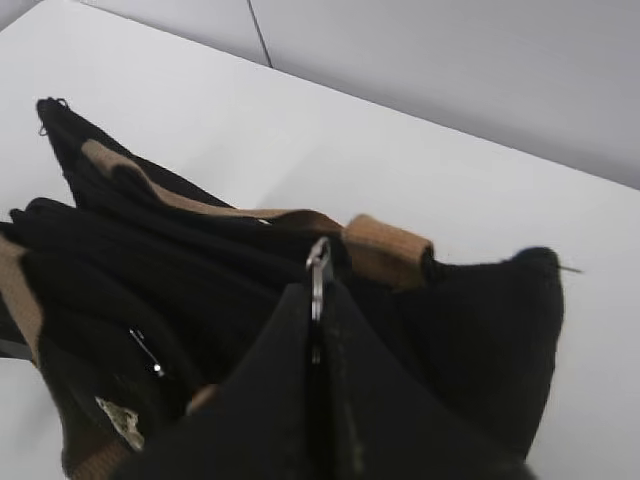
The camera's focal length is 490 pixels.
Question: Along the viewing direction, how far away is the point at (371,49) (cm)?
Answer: It's roughly 42.4 cm from the lens.

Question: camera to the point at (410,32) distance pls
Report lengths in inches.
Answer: About 15.2 in from the camera.

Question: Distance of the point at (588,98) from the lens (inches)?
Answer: 13.4 in, roughly.

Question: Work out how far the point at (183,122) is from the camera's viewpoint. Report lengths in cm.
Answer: Its depth is about 48.3 cm.

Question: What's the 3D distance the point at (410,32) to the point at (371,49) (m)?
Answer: Looks like 0.047 m.

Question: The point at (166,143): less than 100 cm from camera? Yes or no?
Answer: Yes

